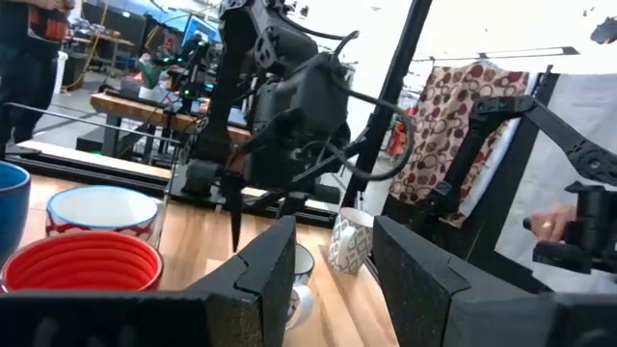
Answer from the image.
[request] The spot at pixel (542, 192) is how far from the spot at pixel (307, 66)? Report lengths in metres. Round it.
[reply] Roughly 2.09 metres in a straight line.
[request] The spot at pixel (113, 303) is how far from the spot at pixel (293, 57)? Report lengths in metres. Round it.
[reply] Roughly 0.37 metres in a straight line.
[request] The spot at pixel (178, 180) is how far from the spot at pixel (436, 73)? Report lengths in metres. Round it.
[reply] Roughly 2.55 metres in a straight line.
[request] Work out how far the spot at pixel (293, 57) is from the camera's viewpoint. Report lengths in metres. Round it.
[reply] Estimated at 0.37 metres.
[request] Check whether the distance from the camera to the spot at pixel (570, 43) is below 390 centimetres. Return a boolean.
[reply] true
